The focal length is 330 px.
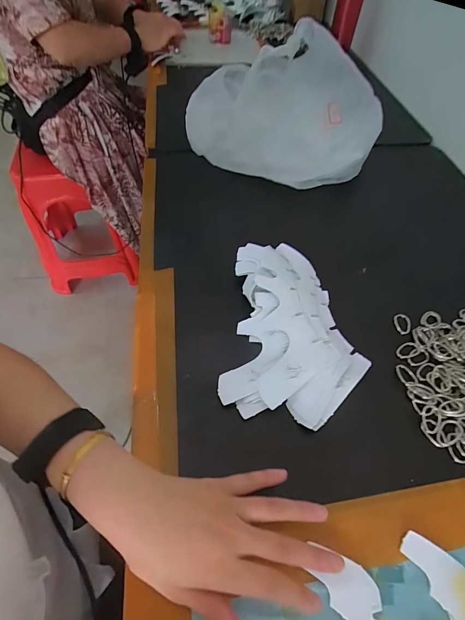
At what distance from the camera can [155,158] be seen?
1.961 feet

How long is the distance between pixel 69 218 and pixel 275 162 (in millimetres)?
1121

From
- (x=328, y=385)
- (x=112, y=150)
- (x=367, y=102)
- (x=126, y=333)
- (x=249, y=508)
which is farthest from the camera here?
(x=126, y=333)

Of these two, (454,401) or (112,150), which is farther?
(112,150)

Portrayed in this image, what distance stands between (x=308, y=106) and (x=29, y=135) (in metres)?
0.804

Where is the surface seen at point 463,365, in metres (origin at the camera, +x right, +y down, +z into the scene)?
(0.264, 0.064, 0.379)

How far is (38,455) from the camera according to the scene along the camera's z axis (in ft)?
0.860

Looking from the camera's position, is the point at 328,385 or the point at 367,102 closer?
the point at 328,385

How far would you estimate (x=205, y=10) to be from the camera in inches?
40.76

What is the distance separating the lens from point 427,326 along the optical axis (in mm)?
416

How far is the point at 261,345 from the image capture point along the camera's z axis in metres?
0.393

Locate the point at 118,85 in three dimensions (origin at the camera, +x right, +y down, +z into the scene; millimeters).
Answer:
(-300, -588, 872)

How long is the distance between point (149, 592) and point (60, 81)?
1.001 m

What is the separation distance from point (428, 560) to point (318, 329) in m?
0.228

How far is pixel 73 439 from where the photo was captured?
0.879 ft

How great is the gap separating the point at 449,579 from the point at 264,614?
6.13 inches

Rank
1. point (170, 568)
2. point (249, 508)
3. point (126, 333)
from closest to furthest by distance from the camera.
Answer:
point (170, 568), point (249, 508), point (126, 333)

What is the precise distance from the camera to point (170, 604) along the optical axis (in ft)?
0.838

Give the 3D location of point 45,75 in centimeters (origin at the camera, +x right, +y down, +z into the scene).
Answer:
(-42.9, -53.9, 76.2)

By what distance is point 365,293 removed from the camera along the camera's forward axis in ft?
1.767

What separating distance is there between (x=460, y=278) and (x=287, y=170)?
0.342 meters

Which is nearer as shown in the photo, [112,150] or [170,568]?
[170,568]

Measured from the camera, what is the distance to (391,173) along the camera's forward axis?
0.591 metres
